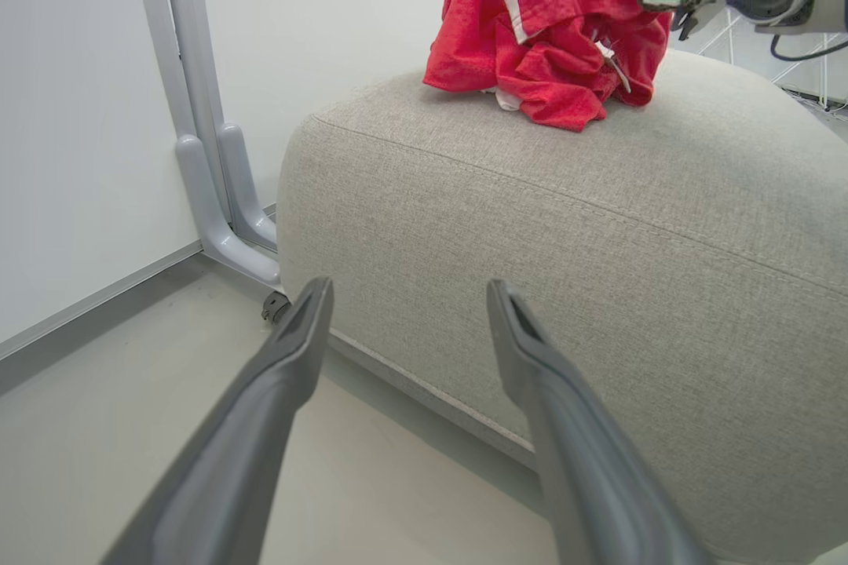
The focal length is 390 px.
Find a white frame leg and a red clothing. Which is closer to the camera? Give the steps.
White frame leg: at (209, 157), depth ≈ 55.1 cm
Red clothing: at (547, 56), depth ≈ 27.7 cm
Comparison: 27.7 < 55.1
Closer: red clothing
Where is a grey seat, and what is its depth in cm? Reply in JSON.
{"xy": [602, 258], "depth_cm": 24.0}
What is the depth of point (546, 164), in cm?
26.7
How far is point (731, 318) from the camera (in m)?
0.214
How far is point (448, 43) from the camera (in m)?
0.298
